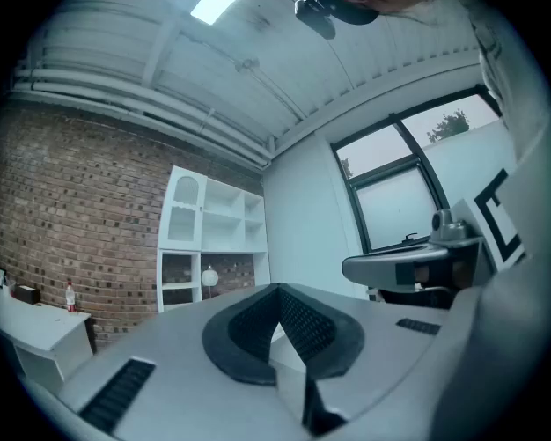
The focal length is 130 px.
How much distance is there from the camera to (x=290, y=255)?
1558 millimetres

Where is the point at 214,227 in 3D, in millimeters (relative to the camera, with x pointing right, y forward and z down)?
(-626, 1297, 74)

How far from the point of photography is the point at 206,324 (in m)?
0.049

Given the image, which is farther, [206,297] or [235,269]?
[235,269]

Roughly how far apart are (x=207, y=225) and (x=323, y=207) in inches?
47.80

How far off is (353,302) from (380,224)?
1.584m

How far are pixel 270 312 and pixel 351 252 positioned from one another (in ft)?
4.118

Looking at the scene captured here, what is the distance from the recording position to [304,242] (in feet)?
4.811

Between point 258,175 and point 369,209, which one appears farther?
point 258,175

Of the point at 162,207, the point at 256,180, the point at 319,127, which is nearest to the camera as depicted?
the point at 162,207

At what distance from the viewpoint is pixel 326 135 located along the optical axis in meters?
1.572

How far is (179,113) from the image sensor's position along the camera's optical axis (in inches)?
38.61

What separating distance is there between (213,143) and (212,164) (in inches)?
9.97

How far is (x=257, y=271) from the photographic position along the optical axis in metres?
1.469

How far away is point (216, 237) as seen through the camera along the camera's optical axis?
128.3 centimetres

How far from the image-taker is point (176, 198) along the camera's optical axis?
860 millimetres

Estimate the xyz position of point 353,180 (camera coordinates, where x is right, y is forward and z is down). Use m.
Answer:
(0.935, 1.431, -0.484)

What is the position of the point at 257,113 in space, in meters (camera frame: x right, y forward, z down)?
(-0.235, 1.441, -1.396)

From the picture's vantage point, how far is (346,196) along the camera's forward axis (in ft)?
4.078

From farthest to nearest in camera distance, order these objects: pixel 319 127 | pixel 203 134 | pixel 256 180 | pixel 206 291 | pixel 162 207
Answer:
1. pixel 256 180
2. pixel 319 127
3. pixel 203 134
4. pixel 206 291
5. pixel 162 207

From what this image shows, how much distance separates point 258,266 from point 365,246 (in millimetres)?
1198

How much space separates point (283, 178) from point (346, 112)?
120.9cm

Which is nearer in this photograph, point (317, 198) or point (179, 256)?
point (179, 256)
